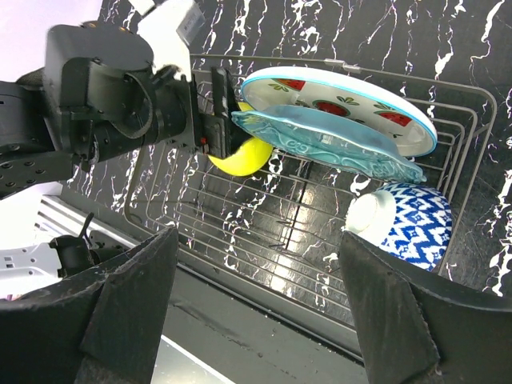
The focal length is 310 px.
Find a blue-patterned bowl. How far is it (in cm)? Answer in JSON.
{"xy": [404, 219], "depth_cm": 28.5}
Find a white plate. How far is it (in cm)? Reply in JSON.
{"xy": [318, 94], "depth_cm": 30.5}
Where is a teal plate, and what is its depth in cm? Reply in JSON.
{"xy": [338, 136], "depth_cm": 23.2}
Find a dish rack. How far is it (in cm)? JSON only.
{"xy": [260, 234], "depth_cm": 47.9}
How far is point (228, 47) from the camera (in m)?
0.536
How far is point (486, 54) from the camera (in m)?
0.368
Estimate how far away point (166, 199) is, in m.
0.572
